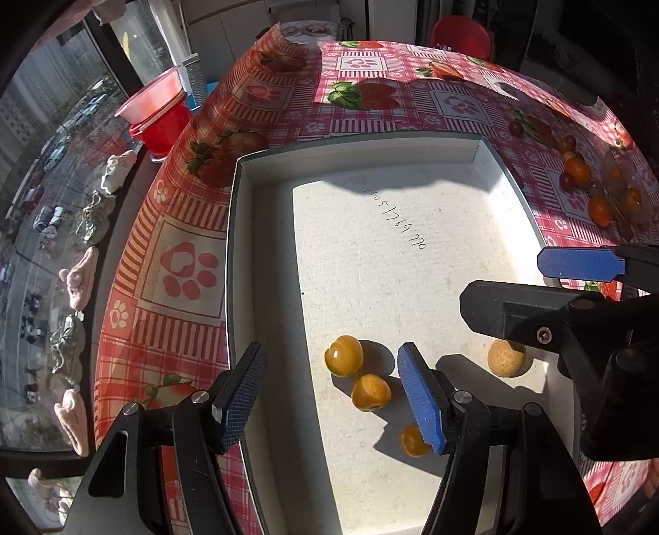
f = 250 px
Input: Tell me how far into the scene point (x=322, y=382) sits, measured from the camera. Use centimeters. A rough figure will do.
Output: 14 cm or so.
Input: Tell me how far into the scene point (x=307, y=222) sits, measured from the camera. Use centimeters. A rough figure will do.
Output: That's 18 cm.
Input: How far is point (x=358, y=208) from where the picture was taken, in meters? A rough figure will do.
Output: The camera is 0.18 m from point (x=358, y=208).
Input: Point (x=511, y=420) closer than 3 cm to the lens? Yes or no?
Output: No.
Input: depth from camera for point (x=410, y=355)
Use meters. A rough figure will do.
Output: 0.10 m.
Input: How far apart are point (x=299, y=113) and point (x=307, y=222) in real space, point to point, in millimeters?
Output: Just about 159 mm.
